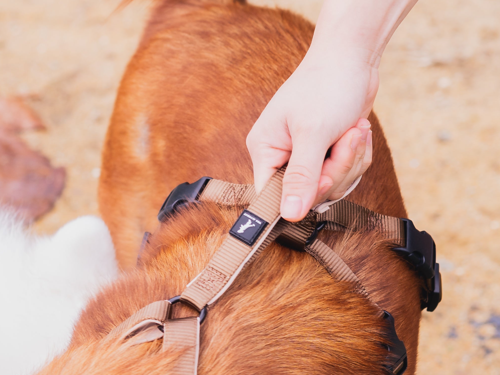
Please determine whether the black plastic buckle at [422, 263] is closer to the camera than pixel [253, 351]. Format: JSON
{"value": false}
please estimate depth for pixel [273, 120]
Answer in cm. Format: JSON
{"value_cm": 61.4}
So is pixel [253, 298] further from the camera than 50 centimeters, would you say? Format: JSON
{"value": true}
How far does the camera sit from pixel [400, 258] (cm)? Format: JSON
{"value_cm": 68.8}
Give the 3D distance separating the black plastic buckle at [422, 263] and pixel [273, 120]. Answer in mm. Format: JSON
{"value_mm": 146}
